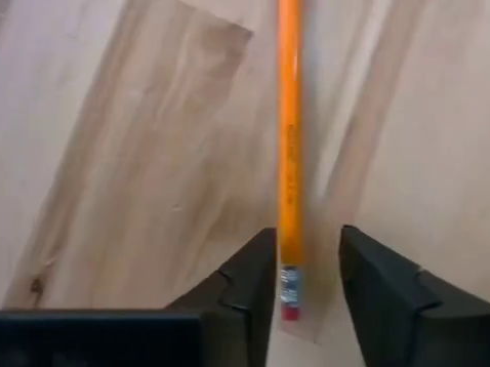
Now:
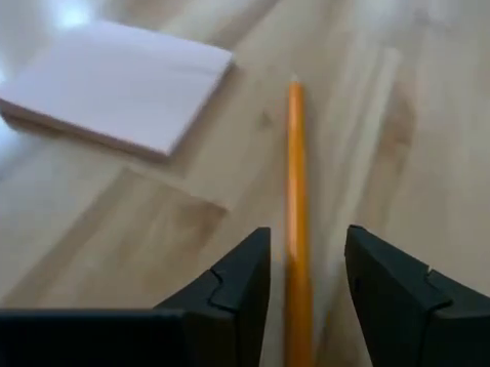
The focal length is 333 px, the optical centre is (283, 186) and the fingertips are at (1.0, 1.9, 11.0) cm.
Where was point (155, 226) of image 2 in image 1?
[183, 50]
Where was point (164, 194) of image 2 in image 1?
[186, 13]
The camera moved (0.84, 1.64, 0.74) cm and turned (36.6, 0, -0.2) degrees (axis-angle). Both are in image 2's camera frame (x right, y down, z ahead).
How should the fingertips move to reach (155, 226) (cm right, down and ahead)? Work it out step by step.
In image 1: (183, 50)
Lens distortion: small
Without the rotation = (183, 50) rotated by (-36.6, 0, 0.2) degrees = (188, 271)
Parallax in y = 271 - 226 = 45 px
Pixels from centre = 271 - 186 = 85 px
Depth = (focal length * move down - pixels from centre * move ahead) / parallax = (333 * 1.64 - 85 * 0.74) / 45 = (546.12 - 62.9) / 45 = 483.22 / 45 = 10.7 cm
Right of the camera = (x - centre x) * depth / focal length = (155 - 283) * 10.7 / 333 = -4.1 cm
Down from the camera = (y - centre y) * depth / focal length = (226 - 186) * 10.7 / 333 = 1.3 cm
Offset = (right, down, depth) - fingertips = (-4.1, 1.3, 10.7) - (1.0, 1.9, 11.0) = (-5.1, -0.6, -0.3) cm
If I closed now, would that point be between the fingertips? no
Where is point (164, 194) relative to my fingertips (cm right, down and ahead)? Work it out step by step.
In image 1: (186, 13)
Lens distortion: small
Without the rotation = (186, 13) rotated by (-36.6, 0, 0.2) degrees = (196, 239)
Parallax in y = 239 - 194 = 45 px
Pixels from centre = 239 - 186 = 53 px
Depth = (focal length * move down - pixels from centre * move ahead) / parallax = (333 * 1.64 - 53 * 0.74) / 45 = (546.12 - 39.22) / 45 = 506.9 / 45 = 11.3 cm
Right of the camera = (x - centre x) * depth / focal length = (164 - 283) * 11.3 / 333 = -4.0 cm
Down from the camera = (y - centre y) * depth / focal length = (194 - 186) * 11.3 / 333 = 0.3 cm
Offset = (right, down, depth) - fingertips = (-4.0, 0.3, 11.3) - (1.0, 1.9, 11.0) = (-5.0, -1.6, 0.3) cm
If I closed now, would that point be between the fingertips? no
